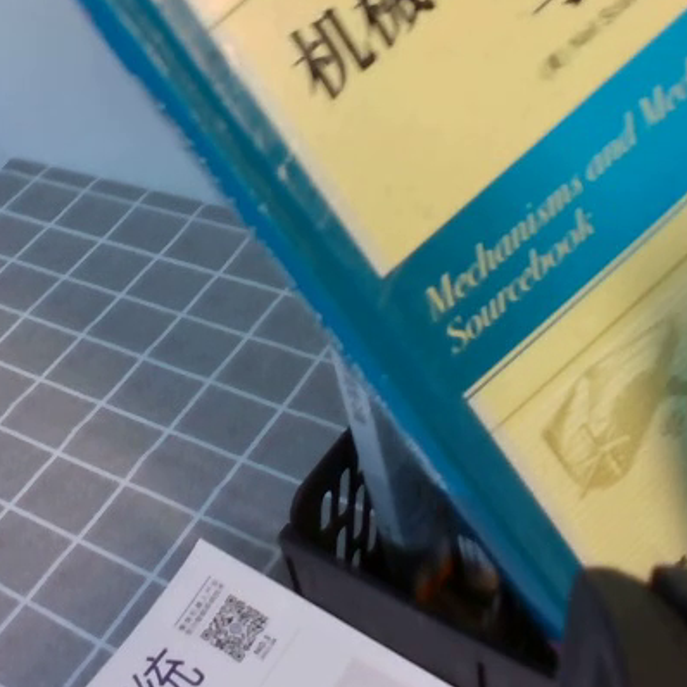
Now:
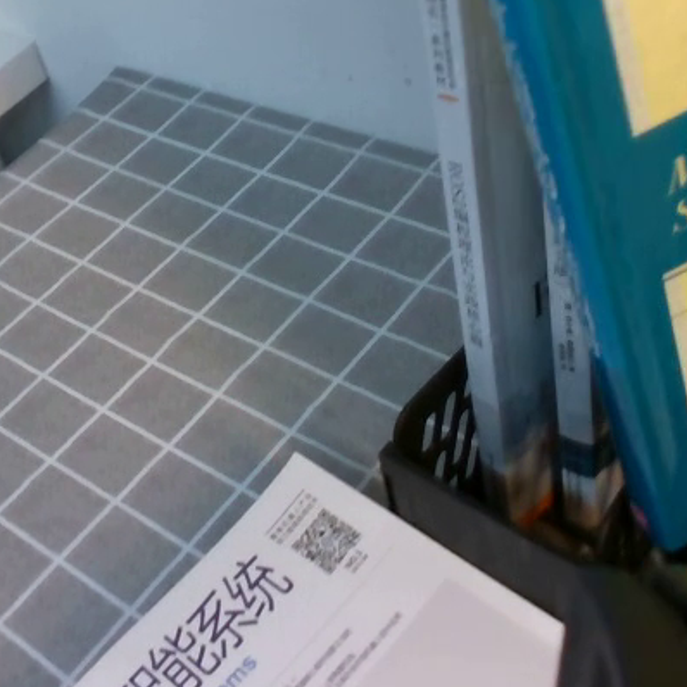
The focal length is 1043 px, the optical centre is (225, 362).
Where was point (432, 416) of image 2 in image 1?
[327, 495]
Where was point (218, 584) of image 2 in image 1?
[128, 682]
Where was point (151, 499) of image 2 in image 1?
[61, 596]
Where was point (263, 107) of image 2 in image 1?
[156, 192]
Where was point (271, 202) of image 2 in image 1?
[169, 286]
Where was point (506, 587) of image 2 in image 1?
[411, 661]
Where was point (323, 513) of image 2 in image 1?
[230, 599]
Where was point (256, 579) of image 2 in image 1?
[166, 673]
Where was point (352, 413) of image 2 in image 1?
[259, 492]
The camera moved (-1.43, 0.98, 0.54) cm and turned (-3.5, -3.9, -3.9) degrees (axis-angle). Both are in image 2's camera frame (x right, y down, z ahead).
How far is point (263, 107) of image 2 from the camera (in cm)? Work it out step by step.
In image 1: (156, 192)
Lens distortion: small
With the camera's turn undone = (156, 192) rotated by (3.5, 3.9, 3.9) degrees = (241, 124)
Shift in x = 241 - 263 = -22 px
Pixels from centre = 241 - 225 = 16 px
Depth = (focal length * move right - pixels from centre * move ahead) / shift = (1043 * (-1.43) - 16 * 0.54) / (-22) = (-1491.49 - 8.64) / (-22) = -1500.13 / (-22) = 68.2 cm
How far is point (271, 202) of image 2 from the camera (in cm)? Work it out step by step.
In image 1: (169, 286)
Lens distortion: small
With the camera's turn undone = (169, 286) rotated by (3.5, 3.9, 3.9) degrees = (247, 220)
Shift in x = 247 - 271 = -24 px
Pixels from centre = 247 - 225 = 22 px
Depth = (focal length * move right - pixels from centre * move ahead) / shift = (1043 * (-1.43) - 22 * 0.54) / (-24) = (-1491.49 - 11.88) / (-24) = -1503.37 / (-24) = 62.6 cm
